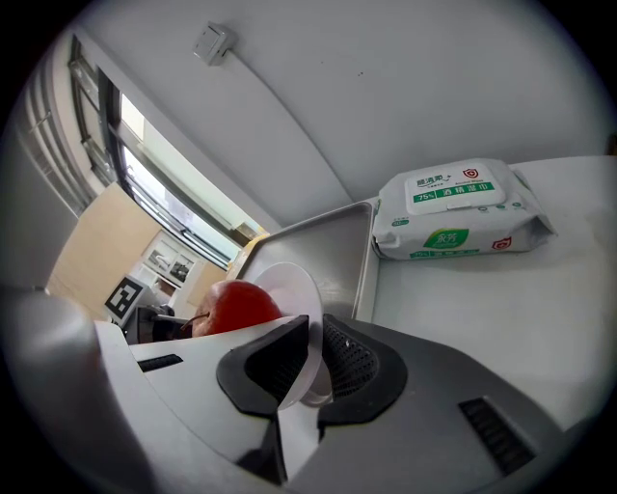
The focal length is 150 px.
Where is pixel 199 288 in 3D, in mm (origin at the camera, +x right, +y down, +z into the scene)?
(-1010, 369, 1048)

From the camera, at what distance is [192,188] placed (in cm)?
99.9

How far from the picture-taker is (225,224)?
1271 millimetres

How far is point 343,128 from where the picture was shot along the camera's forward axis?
10.21 inches

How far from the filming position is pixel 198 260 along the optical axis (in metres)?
1.102

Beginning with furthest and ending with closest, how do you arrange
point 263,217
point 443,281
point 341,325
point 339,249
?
1. point 263,217
2. point 339,249
3. point 443,281
4. point 341,325

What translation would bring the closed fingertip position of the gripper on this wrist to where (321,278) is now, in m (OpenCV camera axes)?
(0.017, -0.005, 0.103)

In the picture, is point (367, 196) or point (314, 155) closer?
point (314, 155)

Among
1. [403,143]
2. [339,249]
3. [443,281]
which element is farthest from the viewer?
[403,143]

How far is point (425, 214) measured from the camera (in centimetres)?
11.4

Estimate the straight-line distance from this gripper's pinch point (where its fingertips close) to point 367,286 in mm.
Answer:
70

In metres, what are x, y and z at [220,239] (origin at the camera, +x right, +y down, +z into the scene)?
(-1.129, -0.071, 1.559)

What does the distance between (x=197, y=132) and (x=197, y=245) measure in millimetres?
1984

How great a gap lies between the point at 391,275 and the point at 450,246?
71 mm

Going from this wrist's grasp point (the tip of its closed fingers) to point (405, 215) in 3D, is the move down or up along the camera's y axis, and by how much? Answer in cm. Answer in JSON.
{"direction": "up", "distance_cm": 8.3}

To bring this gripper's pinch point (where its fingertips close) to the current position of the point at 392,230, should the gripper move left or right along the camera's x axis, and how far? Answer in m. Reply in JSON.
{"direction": "right", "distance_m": 0.083}

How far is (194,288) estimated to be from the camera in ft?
3.337

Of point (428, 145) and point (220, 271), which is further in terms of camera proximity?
point (220, 271)

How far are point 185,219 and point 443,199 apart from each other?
2.171m

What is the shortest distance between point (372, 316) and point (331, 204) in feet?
1.161

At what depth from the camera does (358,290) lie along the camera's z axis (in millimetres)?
137

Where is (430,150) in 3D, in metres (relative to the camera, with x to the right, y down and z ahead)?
(0.250, -0.207, 0.231)

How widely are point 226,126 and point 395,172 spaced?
0.456 meters

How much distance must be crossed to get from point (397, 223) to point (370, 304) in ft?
0.283

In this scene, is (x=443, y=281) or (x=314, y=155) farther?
(x=314, y=155)

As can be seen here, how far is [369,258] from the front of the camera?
153 mm

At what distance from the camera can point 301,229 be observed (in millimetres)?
326
